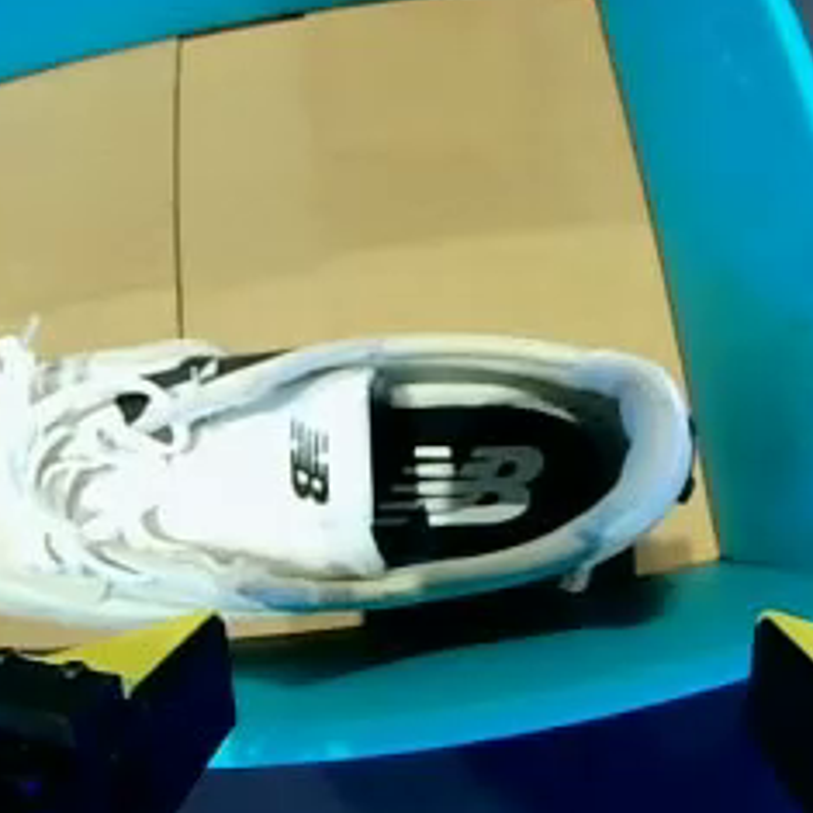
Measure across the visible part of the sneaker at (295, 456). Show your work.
Physical size: about 6.8 cm
Edges: (295, 351), (295, 610)
Size in the image = 610 - 351 = 259 px
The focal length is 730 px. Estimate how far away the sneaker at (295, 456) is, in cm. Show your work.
Depth = focal length * physical size / size in the image = 730 * 6.8 / 259 = 19.2 cm
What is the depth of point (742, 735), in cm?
27.5
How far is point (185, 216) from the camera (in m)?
0.30
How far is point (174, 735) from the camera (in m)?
0.08
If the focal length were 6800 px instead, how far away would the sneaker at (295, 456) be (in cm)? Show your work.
Depth = focal length * physical size / size in the image = 6800 * 6.8 / 259 = 178.5 cm
